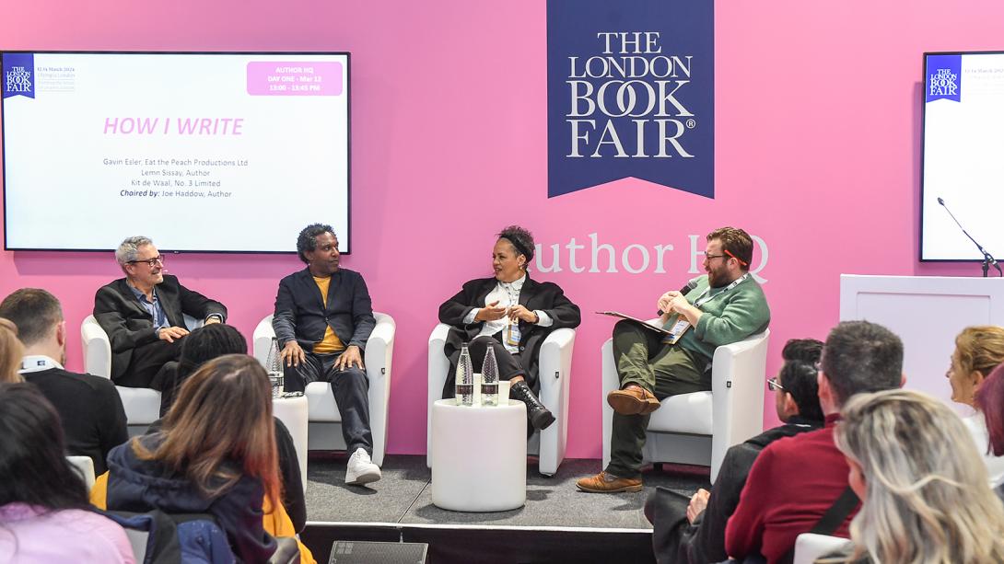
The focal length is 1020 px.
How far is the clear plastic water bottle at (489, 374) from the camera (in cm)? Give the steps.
Edges: (490, 343), (489, 406)
True size ≈ 27.9 cm
Size in the image = sqrt((490 - 489)^2 + (406 - 343)^2) = 63 px
Depth = focal length * true size / size in the image = 1020 * 27.9 / 63 = 451.7 cm
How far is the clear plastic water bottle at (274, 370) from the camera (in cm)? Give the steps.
Edges: (271, 338), (281, 395)
True size ≈ 27.1 cm
Size in the image = sqrt((281 - 271)^2 + (395 - 338)^2) = 58 px
Depth = focal length * true size / size in the image = 1020 * 27.1 / 58 = 476.6 cm
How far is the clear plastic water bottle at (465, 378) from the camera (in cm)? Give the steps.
Edges: (464, 343), (463, 405)
True size ≈ 27.3 cm
Size in the image = sqrt((464 - 463)^2 + (405 - 343)^2) = 62 px
Depth = focal length * true size / size in the image = 1020 * 27.3 / 62 = 449.1 cm
